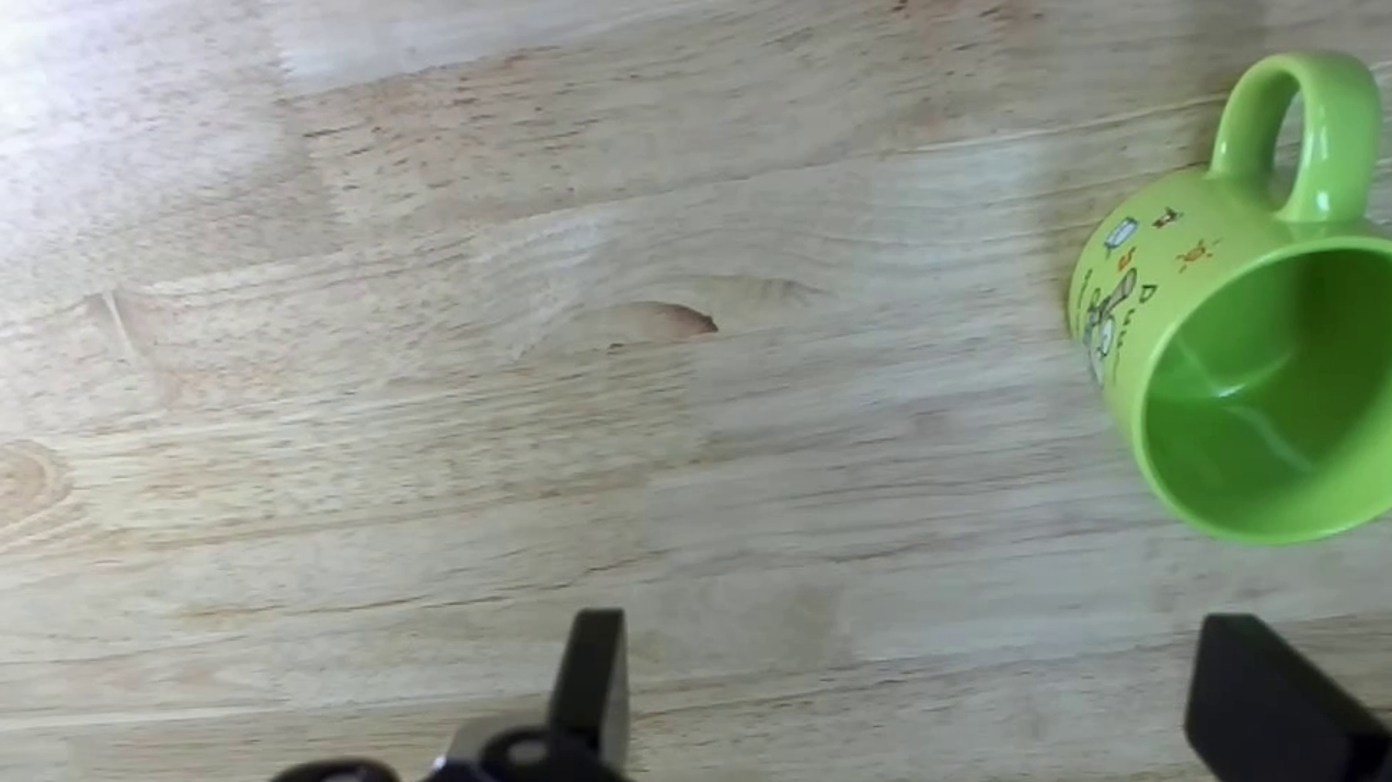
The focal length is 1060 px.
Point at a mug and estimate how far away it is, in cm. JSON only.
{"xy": [1281, 389], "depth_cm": 34.5}
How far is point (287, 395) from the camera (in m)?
0.409
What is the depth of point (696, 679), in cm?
45.9
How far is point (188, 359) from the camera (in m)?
0.406
